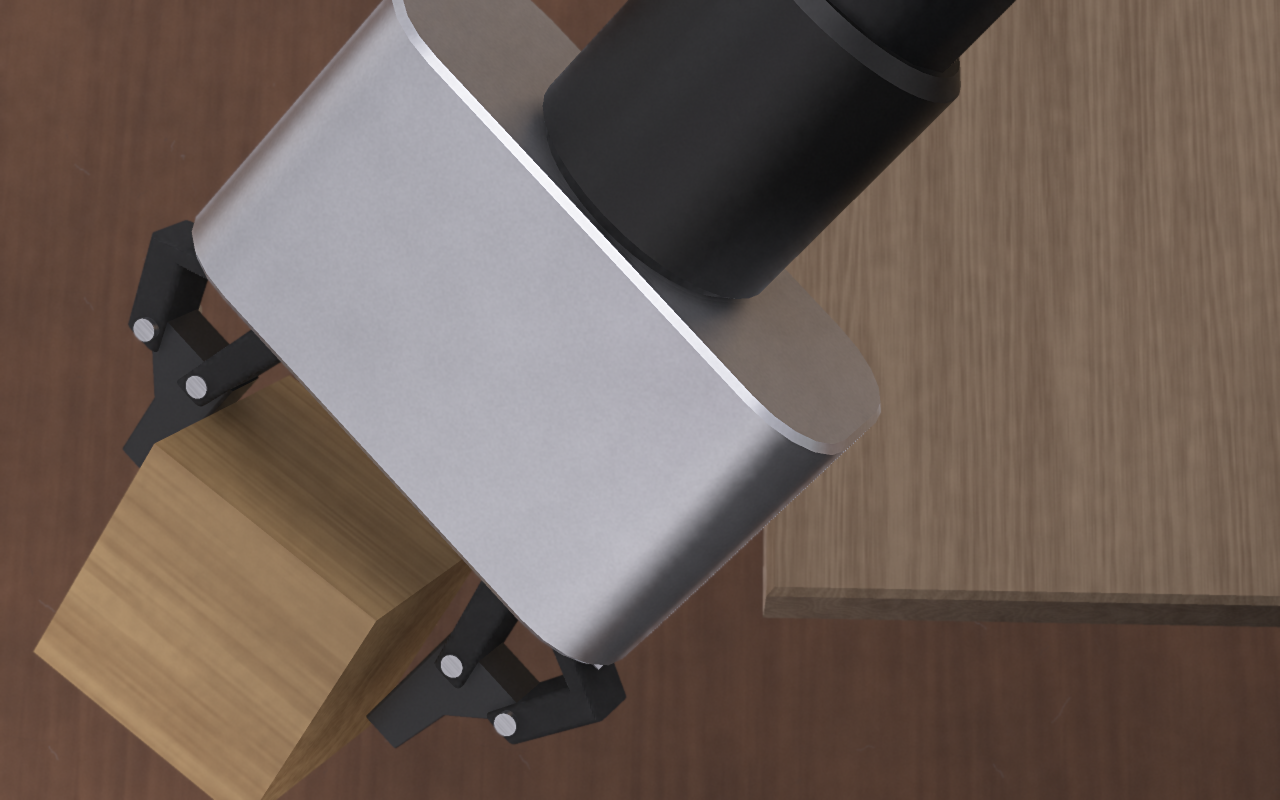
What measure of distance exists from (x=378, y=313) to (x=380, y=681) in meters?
0.10

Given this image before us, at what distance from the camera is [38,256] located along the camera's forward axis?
5.006 feet

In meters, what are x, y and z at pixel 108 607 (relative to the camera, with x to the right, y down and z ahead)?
(-0.101, 0.040, 0.537)

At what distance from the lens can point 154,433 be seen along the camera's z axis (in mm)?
549

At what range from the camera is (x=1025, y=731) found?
1449mm

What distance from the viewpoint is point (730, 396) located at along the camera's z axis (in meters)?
0.48

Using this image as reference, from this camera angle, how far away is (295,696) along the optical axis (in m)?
0.53

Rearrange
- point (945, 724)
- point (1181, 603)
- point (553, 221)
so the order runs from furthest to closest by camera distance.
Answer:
point (945, 724) > point (1181, 603) > point (553, 221)

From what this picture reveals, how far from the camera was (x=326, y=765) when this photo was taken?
144.8cm

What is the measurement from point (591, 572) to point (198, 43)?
111.1cm

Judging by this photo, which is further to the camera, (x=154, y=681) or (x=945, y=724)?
(x=945, y=724)

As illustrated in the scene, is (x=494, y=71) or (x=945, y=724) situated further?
(x=945, y=724)

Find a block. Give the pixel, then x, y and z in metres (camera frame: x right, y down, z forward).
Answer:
(253, 596), at (-0.072, 0.037, 0.525)

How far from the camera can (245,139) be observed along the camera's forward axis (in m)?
1.54

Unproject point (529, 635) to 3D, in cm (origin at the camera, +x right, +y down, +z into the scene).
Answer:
(-5.8, 12.3, 146.6)

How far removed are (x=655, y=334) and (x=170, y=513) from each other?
0.11 m

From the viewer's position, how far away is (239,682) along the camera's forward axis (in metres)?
0.53

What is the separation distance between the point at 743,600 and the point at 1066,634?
16.9 cm
